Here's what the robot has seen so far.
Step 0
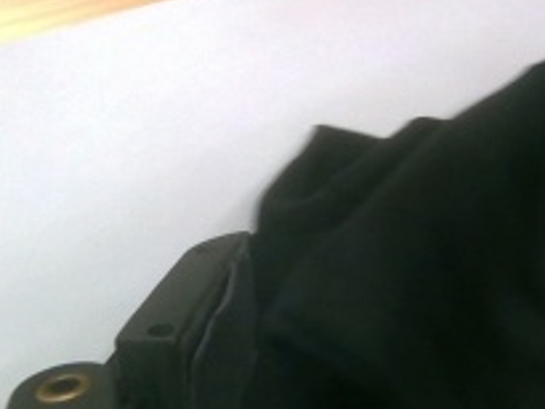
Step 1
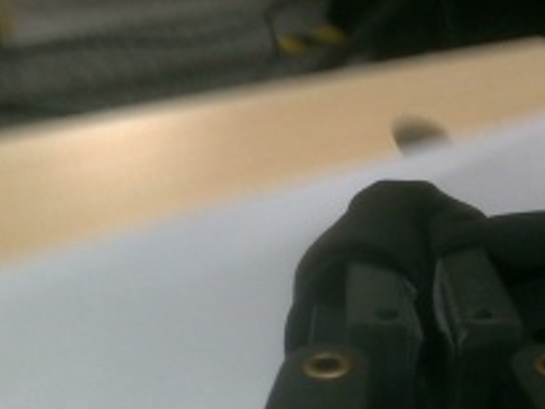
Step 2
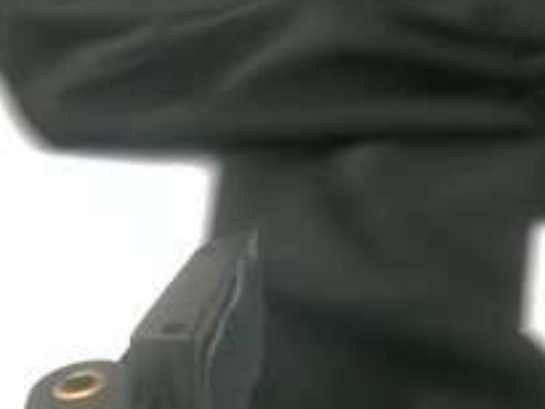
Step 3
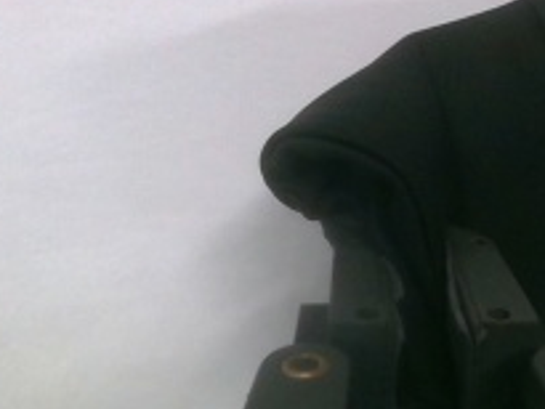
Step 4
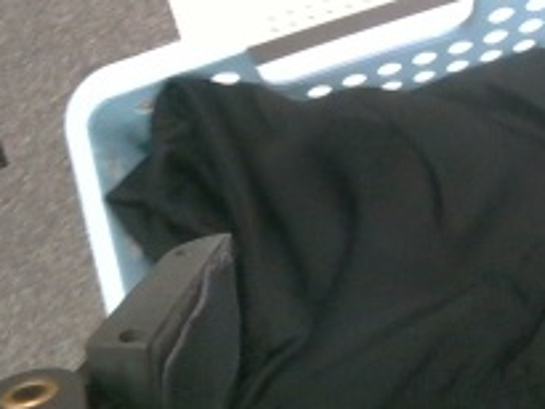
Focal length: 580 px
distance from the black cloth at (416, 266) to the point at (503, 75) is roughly 9 cm
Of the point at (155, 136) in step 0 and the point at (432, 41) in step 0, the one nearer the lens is the point at (155, 136) in step 0.
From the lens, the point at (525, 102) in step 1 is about 46 cm away.
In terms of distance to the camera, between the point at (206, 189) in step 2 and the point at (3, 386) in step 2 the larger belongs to the point at (206, 189) in step 2.
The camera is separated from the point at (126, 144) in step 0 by 26 cm.
